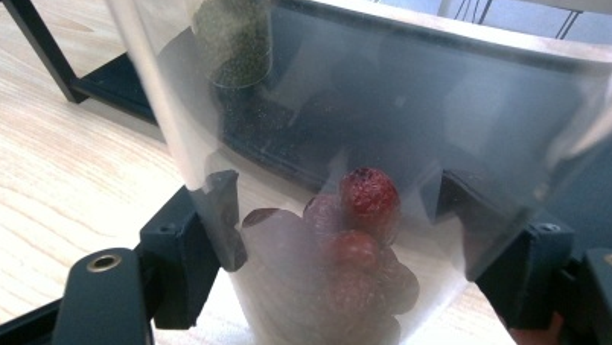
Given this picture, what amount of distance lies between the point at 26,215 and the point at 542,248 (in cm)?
21.9

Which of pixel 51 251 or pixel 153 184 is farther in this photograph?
pixel 153 184

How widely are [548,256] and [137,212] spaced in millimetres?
173

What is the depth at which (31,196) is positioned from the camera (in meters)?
0.18

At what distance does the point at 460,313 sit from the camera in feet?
0.47

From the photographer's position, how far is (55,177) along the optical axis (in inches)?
7.38

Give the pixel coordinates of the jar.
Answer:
[331,139]

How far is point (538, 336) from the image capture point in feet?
0.24

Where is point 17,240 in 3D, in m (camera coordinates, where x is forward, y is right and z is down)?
(0.161, -0.139, 0.033)

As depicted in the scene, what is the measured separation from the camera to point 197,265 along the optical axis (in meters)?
0.08

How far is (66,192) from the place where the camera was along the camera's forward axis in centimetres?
18.1

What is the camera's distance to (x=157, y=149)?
0.667 ft

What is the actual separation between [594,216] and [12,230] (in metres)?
0.29

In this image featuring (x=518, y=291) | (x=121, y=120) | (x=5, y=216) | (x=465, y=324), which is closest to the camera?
(x=518, y=291)

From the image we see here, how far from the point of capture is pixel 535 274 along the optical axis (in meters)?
0.07

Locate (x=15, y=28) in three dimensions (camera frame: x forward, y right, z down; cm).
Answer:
(30.0, -26.3, -13.1)

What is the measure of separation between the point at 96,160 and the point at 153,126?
0.127 ft
